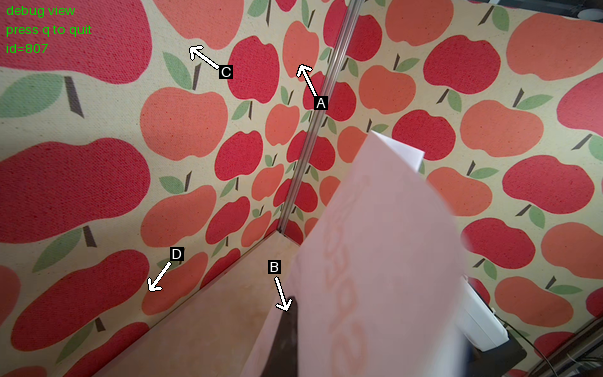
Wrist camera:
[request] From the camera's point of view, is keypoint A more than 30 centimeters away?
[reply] yes
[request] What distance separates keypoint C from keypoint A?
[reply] It comes to 37.6 centimeters.
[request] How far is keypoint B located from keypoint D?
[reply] Close to 56.0 centimeters.
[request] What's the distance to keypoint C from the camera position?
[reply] I'd say 35.4 centimeters.
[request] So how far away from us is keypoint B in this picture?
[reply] Its depth is about 8.3 centimeters.
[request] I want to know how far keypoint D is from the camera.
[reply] It's roughly 49.1 centimeters from the lens.
